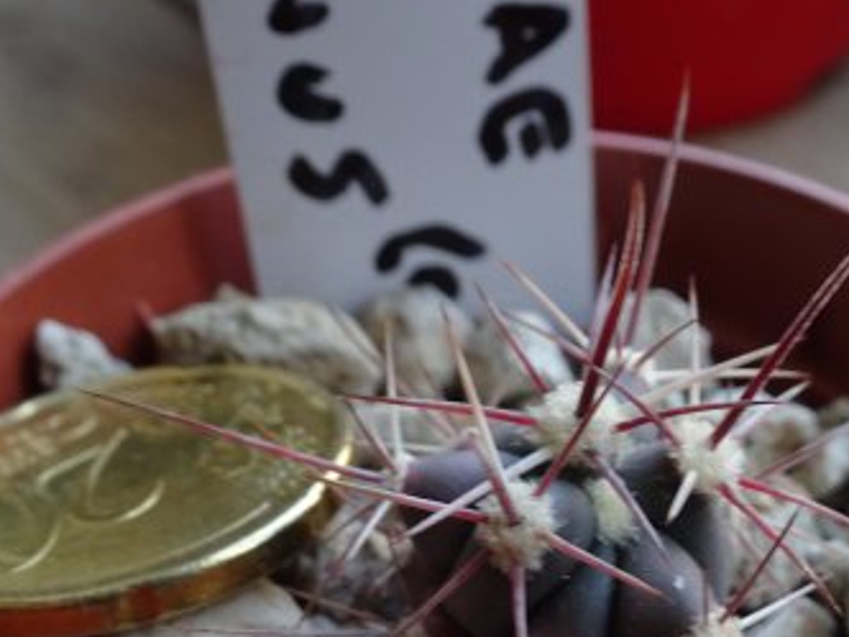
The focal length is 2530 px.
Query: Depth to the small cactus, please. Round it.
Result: approximately 0.10 metres
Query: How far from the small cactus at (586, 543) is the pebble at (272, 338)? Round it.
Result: approximately 0.03 metres
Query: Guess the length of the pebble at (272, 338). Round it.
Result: approximately 0.01 metres
